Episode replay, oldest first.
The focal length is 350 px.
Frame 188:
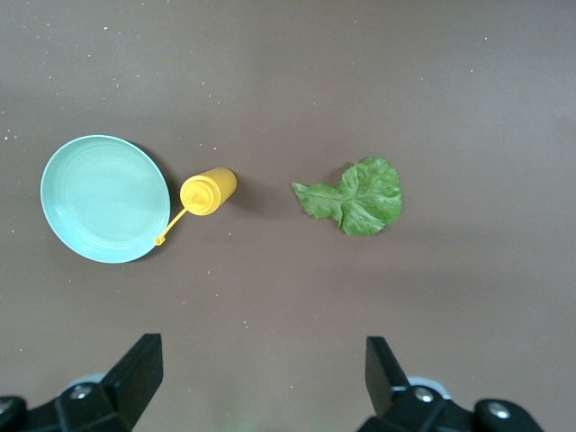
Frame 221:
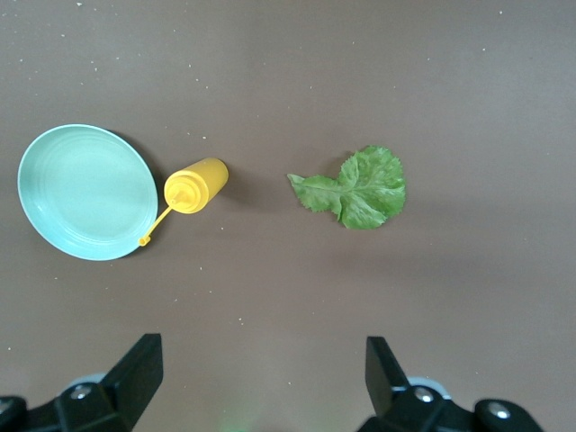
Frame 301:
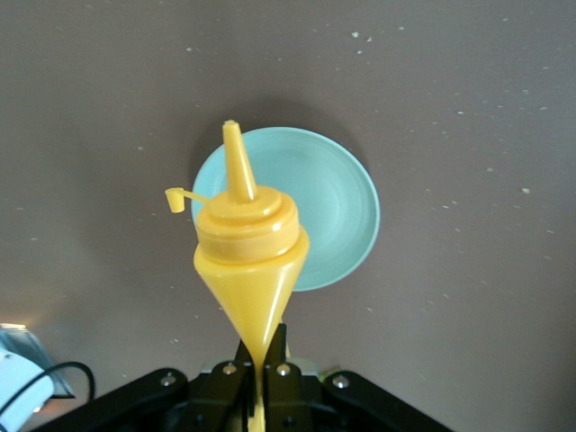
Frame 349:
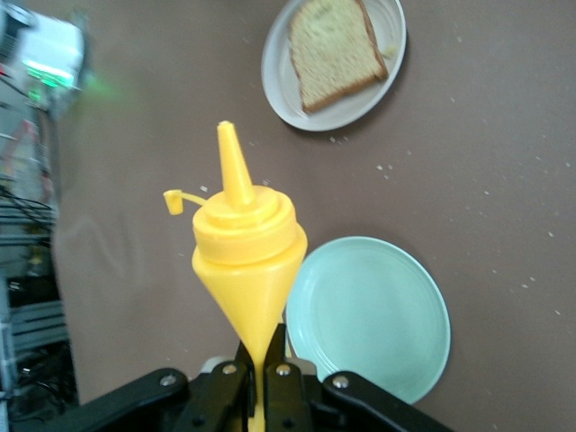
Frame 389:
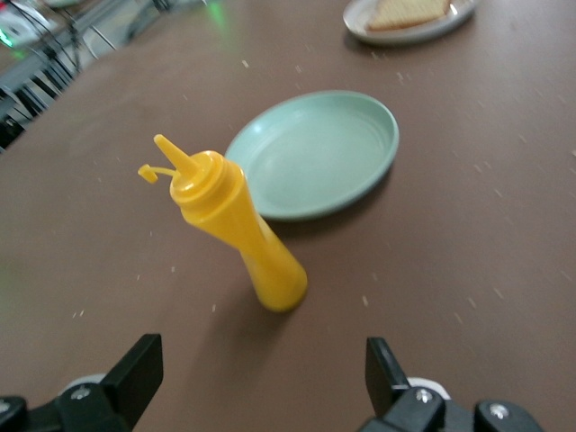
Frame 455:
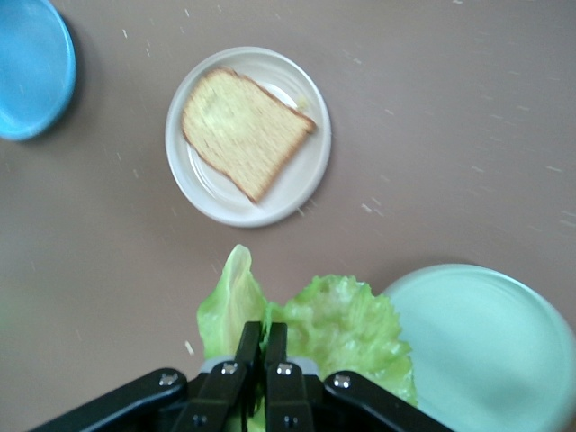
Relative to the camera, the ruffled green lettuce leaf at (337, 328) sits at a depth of 16.3 cm.
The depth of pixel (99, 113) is 47.6 cm.
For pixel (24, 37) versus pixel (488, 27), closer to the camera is pixel (488, 27).
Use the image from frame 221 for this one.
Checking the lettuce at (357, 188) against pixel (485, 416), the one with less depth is pixel (485, 416).
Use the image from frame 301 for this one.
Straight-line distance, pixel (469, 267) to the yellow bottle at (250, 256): 36.8 cm.
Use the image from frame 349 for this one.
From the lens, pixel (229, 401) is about 9.7 cm away.
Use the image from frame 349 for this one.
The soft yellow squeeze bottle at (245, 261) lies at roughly 11.8 cm from the camera.
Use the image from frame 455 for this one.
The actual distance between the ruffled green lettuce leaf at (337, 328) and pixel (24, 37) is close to 60.6 cm.
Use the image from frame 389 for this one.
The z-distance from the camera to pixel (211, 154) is 19.1 cm.
